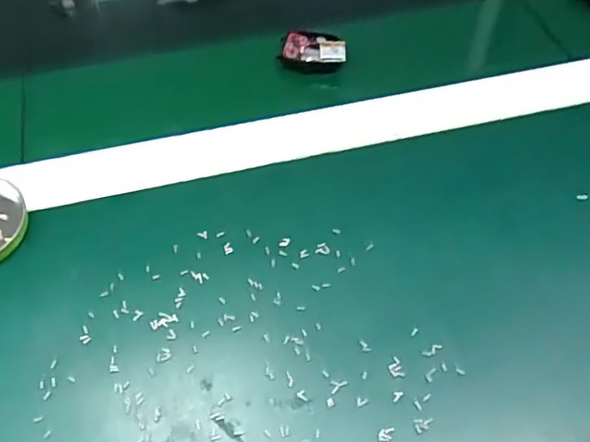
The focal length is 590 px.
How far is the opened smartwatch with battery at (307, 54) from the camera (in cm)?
45.8
